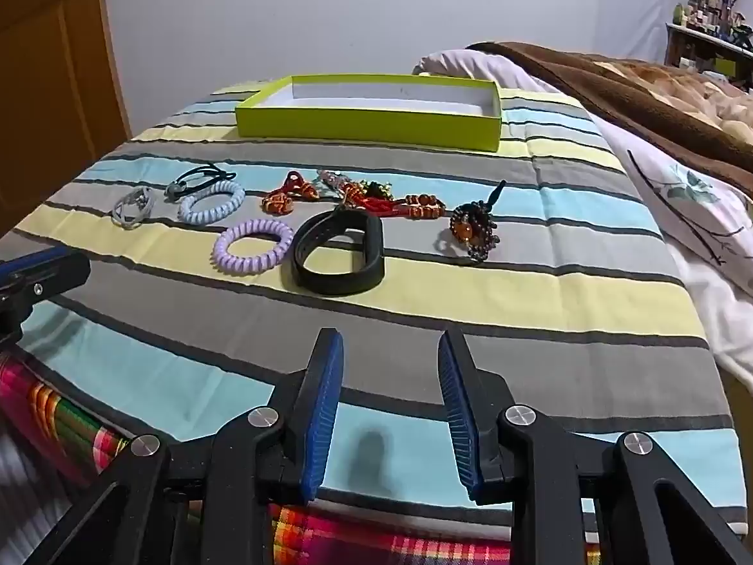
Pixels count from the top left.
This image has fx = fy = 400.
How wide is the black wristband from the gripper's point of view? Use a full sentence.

Edge to edge, the black wristband spans 5.4 centimetres.

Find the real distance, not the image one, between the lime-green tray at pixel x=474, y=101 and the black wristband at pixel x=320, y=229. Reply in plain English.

Straight-line distance, the lime-green tray at pixel x=474, y=101 to the black wristband at pixel x=320, y=229: 32.7 centimetres.

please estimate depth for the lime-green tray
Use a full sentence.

Along the camera's viewing axis, the lime-green tray is 47.8 centimetres out.

